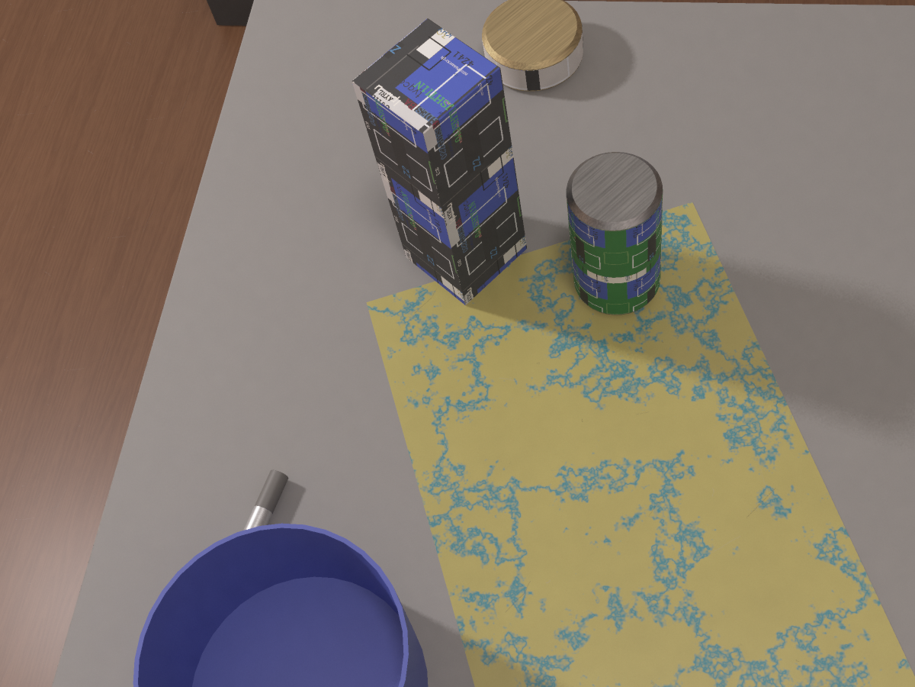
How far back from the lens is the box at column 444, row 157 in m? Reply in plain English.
Around 0.80 metres.
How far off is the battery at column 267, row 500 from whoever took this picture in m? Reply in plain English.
The depth is 0.88 metres.
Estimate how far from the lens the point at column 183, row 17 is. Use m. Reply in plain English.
Roughly 2.39 metres.
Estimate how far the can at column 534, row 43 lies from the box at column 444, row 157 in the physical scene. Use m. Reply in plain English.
Straight line: 0.27 metres.
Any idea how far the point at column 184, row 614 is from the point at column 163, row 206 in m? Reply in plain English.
Best guess: 1.48 metres.
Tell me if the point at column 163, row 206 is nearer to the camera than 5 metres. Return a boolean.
true
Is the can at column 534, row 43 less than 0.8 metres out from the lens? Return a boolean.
false
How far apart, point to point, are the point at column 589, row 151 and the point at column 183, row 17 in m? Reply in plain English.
1.60 metres or so.
